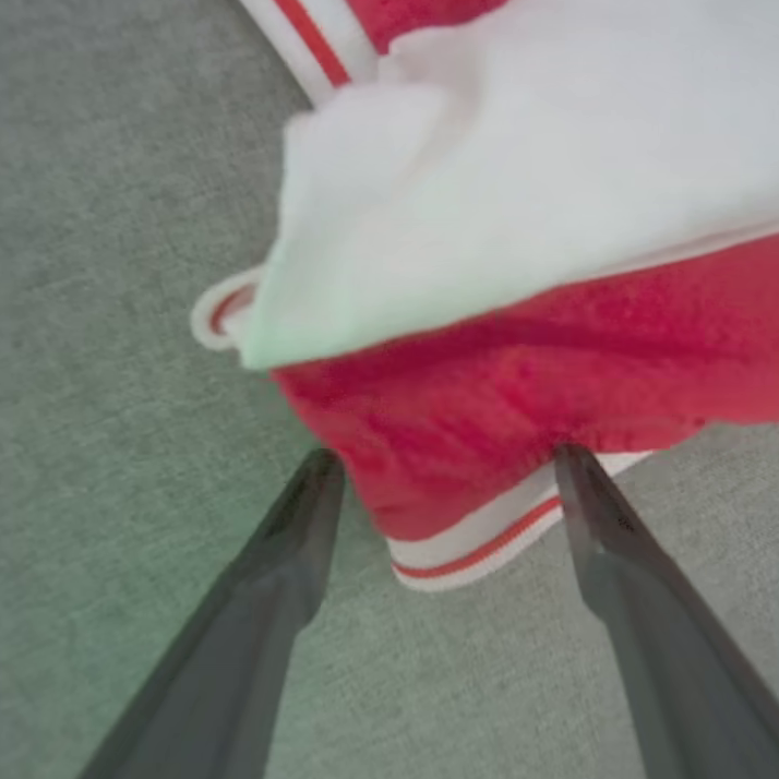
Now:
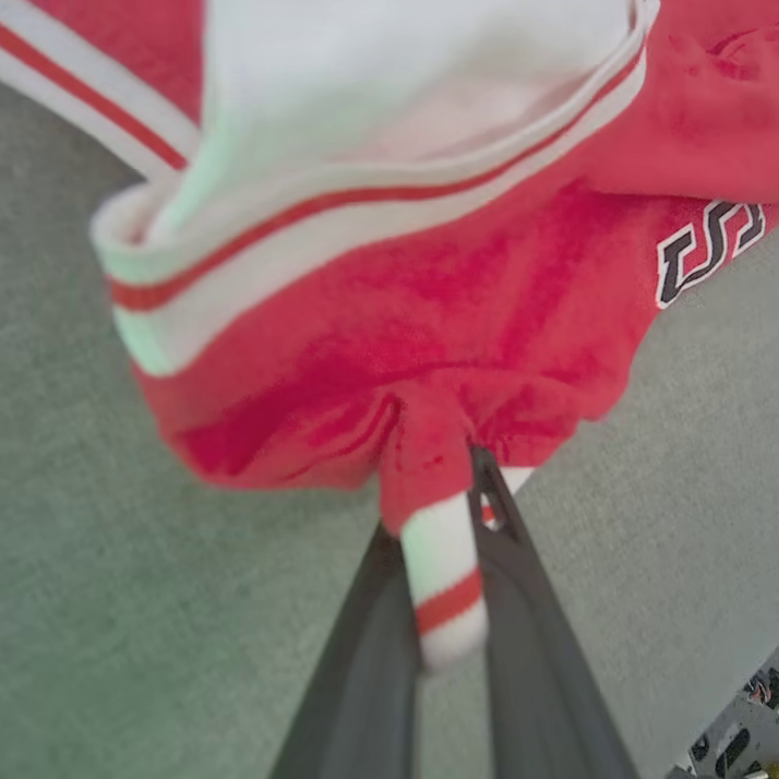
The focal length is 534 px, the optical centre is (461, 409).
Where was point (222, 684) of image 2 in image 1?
[457, 721]
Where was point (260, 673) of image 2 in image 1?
[487, 713]
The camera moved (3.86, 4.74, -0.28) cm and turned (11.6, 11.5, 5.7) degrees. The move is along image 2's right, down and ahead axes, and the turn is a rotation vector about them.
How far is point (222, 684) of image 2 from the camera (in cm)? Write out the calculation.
In image 1: (457, 721)
Lens distortion: small
Corrected for the turn = (457, 721) rotated by (-11.6, -11.5, -5.7) degrees = (382, 900)
Parallax in y = 900 - 684 = 216 px
Pixels from centre = 900 - 409 = 491 px
Depth = (focal length · move down - pixels from centre · move ahead) / parallax = (534 · 4.74 - 491 · (-0.28)) / 216 = (2531.16 - (-137.48)) / 216 = 2668.64 / 216 = 12.4 cm
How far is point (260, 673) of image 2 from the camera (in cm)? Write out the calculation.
In image 1: (487, 713)
Lens distortion: small
Corrected for the turn = (487, 713) rotated by (-11.6, -11.5, -5.7) degrees = (416, 880)
Parallax in y = 880 - 673 = 207 px
Pixels from centre = 880 - 409 = 471 px
Depth = (focal length · move down - pixels from centre · move ahead) / parallax = (534 · 4.74 - 471 · (-0.28)) / 207 = (2531.16 - (-131.88)) / 207 = 2663.04 / 207 = 12.9 cm
